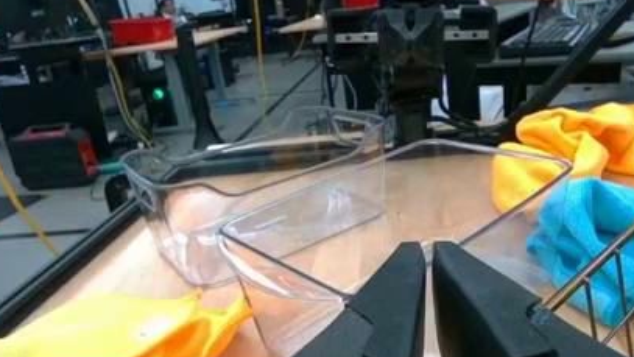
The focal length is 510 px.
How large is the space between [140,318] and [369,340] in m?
0.36

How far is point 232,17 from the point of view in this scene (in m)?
5.49

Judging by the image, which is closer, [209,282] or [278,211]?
[209,282]

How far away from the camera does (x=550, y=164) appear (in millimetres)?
533

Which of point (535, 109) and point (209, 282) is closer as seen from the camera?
point (209, 282)

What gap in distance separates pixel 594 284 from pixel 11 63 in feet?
15.63

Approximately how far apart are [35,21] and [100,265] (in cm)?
438.1

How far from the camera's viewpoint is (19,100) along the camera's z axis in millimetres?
4185

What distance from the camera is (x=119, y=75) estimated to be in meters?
4.74

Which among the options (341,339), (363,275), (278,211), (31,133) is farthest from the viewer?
(31,133)

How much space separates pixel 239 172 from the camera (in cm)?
81.4

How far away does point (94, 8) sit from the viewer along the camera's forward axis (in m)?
4.73

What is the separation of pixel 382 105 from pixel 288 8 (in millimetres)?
5033

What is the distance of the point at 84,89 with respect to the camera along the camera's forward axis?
4.17 metres

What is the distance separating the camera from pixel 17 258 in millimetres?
2853

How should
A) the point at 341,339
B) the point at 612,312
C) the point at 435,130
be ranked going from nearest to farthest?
the point at 341,339 → the point at 612,312 → the point at 435,130

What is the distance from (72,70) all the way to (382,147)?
412.3 cm

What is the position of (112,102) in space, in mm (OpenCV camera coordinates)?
(-1780, -673, 4717)

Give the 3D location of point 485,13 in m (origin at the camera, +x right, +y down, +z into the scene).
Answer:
(0.190, -0.187, 0.553)

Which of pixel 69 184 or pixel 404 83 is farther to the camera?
pixel 69 184

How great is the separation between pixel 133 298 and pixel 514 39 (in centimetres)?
103.8

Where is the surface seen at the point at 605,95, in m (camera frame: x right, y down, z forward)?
(0.571, -0.165, 0.937)

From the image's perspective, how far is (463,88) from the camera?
1170 mm
